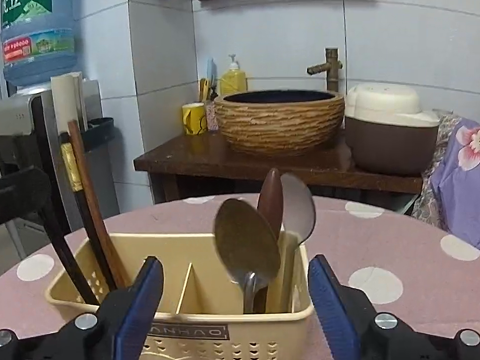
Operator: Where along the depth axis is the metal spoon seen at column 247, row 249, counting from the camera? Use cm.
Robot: roughly 16.9 cm
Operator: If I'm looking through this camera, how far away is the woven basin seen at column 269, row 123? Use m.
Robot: roughly 0.730 m
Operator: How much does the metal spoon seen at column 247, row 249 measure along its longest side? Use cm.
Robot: roughly 5.5 cm
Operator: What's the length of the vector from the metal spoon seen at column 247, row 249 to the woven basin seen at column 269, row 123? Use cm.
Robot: roughly 59.4 cm
